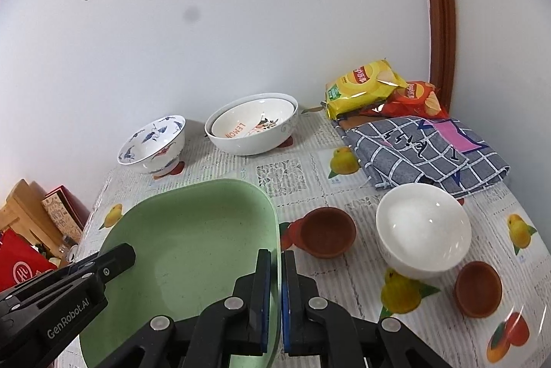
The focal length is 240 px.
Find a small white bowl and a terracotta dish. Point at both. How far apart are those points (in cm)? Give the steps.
Small white bowl: pixel (261, 142), depth ≈ 41.2 cm
Terracotta dish: pixel (327, 232), depth ≈ 29.6 cm
Offset across the image ≈ 16.9 cm
Depth offset = 41.2 - 29.6 = 11.6 cm
Distance = sqrt(offset across the image^2 + depth offset^2) = sqrt(16.9^2 + 11.6^2) = 20.5 cm
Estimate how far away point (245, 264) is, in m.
0.134
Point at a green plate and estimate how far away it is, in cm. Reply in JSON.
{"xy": [197, 237], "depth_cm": 14.9}
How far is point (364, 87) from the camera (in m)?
0.423
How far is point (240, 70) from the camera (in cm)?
49.2
